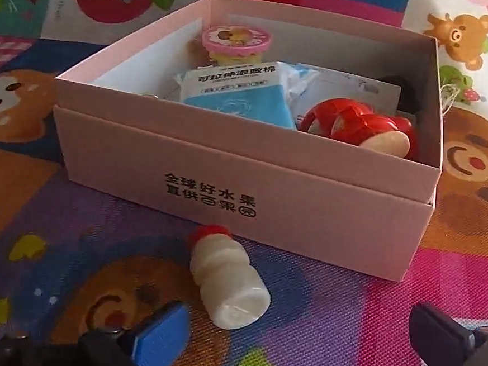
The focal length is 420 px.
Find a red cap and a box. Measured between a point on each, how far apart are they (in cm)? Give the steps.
Red cap: at (208, 232), depth ≈ 18.9 cm
Box: at (248, 188), depth ≈ 19.0 cm
Offset in the image plane ≈ 2.7 cm
Depth offset = 19.0 - 18.9 = 0.1 cm
Straight-line distance = sqrt(offset in the image plane^2 + depth offset^2) = sqrt(2.7^2 + 0.1^2) = 2.7 cm
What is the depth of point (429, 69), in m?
0.291
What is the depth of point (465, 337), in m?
0.100
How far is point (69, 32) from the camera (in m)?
0.400
